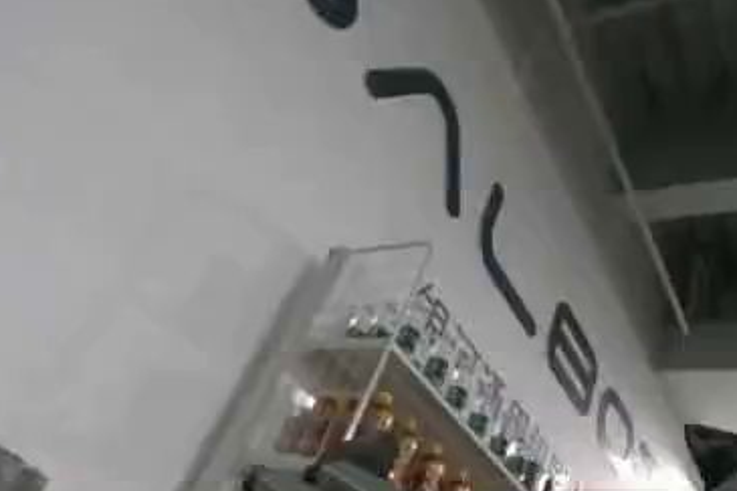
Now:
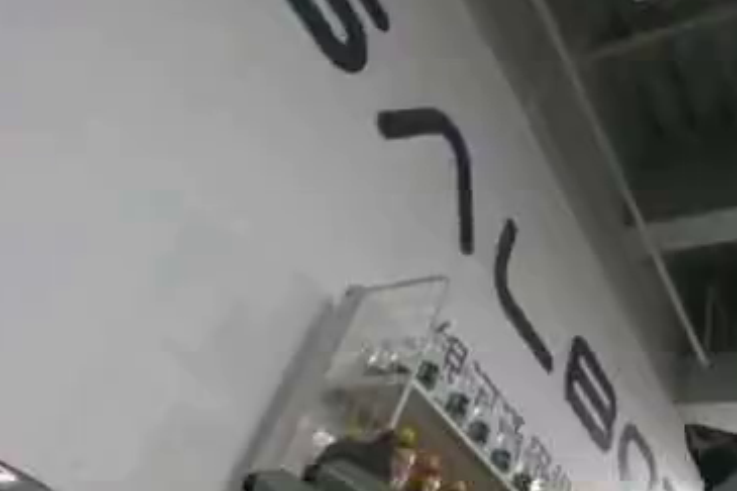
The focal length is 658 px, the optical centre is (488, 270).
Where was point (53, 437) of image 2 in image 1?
[33, 393]
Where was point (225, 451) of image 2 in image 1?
[205, 409]
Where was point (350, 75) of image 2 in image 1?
[339, 31]
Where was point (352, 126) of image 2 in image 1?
[339, 85]
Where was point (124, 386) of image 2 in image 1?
[104, 344]
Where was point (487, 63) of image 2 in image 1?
[481, 24]
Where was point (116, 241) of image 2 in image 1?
[96, 199]
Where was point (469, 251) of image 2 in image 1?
[455, 214]
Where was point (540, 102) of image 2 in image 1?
[533, 65]
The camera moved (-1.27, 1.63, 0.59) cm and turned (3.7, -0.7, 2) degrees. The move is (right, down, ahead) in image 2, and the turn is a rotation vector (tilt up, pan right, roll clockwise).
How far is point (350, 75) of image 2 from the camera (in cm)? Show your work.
In image 1: (339, 31)
Lens distortion: small
Without the rotation = (339, 31) rotated by (-3.7, 0.7, -2) degrees = (343, 84)
Shift in y = 84 - 75 = 9 px, too small to triangulate
Depth ≈ 105.2 cm
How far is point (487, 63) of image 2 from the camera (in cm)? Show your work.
In image 1: (481, 24)
Lens distortion: small
Without the rotation = (481, 24) rotated by (-3.7, 0.7, -2) degrees = (481, 72)
Shift in y = 72 - 63 = 9 px, too small to triangulate
Depth ≈ 141.3 cm
